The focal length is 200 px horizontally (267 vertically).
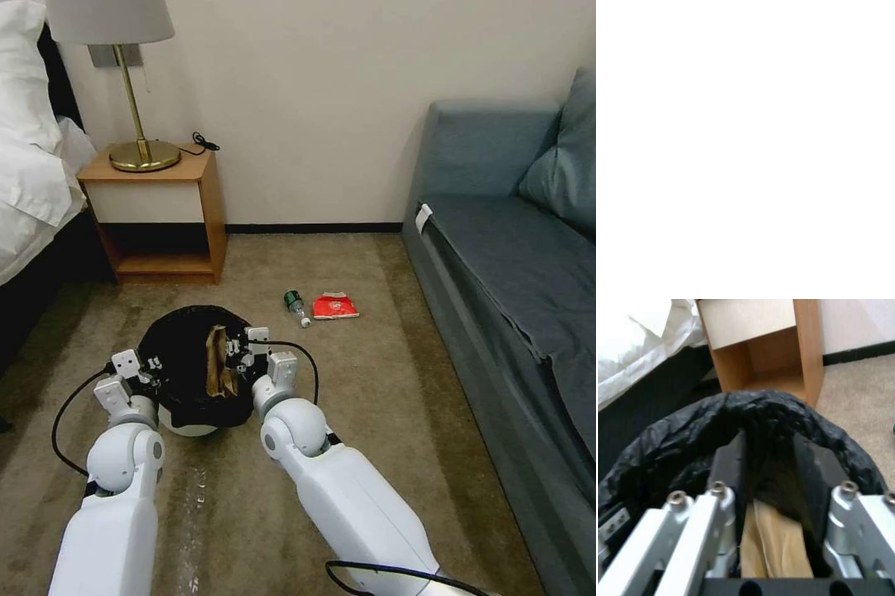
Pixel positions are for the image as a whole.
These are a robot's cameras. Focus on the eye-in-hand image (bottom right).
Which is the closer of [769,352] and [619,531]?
[619,531]

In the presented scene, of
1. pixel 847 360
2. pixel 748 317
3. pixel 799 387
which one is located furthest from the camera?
pixel 847 360

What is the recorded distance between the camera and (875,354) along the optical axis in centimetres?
93.4

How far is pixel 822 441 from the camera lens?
188 millimetres

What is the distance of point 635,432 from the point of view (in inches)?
27.62

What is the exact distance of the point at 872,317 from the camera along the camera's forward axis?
88.3 centimetres

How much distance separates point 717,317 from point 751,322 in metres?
0.141

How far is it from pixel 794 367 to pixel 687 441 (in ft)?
2.968

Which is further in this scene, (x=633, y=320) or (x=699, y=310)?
(x=699, y=310)

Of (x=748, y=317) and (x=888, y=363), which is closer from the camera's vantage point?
(x=748, y=317)

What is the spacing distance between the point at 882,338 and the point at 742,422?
98.7 cm

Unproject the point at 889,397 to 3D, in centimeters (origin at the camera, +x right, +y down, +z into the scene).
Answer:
(52.8, -13.8, 71.8)

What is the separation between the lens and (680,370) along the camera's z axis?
2.752 ft

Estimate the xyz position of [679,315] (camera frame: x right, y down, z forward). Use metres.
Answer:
(-0.226, -0.335, 0.684)

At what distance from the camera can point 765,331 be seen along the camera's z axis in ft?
2.364

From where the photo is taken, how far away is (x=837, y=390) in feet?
2.859

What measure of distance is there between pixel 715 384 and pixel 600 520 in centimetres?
125.7

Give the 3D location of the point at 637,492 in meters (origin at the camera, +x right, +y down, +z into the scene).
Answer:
(-0.116, 0.036, 0.217)

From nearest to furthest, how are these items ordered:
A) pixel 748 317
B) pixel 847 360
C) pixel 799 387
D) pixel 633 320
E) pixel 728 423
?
1. pixel 728 423
2. pixel 633 320
3. pixel 748 317
4. pixel 799 387
5. pixel 847 360

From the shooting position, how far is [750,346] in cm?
110.0

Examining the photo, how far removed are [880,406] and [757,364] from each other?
65.1 centimetres

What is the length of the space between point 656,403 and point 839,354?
0.879 metres

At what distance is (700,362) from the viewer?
0.934m
